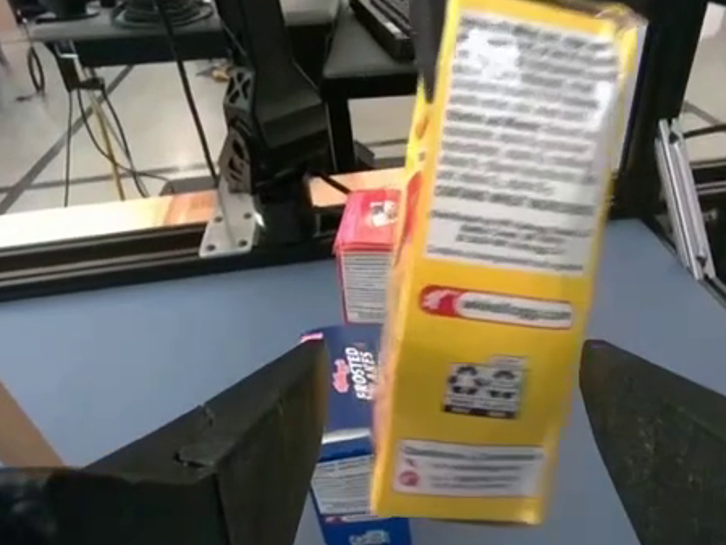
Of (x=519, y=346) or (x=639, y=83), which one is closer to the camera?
(x=519, y=346)

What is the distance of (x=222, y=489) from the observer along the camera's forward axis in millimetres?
62

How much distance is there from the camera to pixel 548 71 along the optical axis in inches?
3.89

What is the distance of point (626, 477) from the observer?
85mm

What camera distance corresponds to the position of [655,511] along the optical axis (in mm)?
76

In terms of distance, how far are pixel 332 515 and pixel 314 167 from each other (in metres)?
0.330

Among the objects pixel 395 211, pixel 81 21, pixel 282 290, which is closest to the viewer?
pixel 395 211

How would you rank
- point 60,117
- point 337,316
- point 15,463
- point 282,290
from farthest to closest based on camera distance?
point 60,117, point 282,290, point 337,316, point 15,463

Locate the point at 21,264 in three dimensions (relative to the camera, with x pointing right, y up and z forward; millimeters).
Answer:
(-340, 8, 552)

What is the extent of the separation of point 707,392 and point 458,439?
0.166 ft

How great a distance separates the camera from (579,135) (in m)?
0.099

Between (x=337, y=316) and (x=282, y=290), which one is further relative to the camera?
(x=282, y=290)

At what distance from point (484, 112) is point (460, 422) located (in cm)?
6.4

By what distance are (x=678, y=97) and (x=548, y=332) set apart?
46.4cm

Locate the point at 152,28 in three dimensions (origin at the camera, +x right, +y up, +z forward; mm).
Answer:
(-314, 367, 810)

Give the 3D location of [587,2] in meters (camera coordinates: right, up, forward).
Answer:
(0.045, 0.054, 0.101)

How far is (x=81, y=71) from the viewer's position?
90.9cm

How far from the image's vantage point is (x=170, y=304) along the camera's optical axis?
19.22 inches

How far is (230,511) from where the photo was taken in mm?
65

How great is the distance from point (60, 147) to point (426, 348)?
11.354ft

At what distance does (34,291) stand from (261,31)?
32.8 centimetres

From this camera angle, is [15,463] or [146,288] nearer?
[15,463]

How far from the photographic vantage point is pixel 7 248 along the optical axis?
56.3 cm
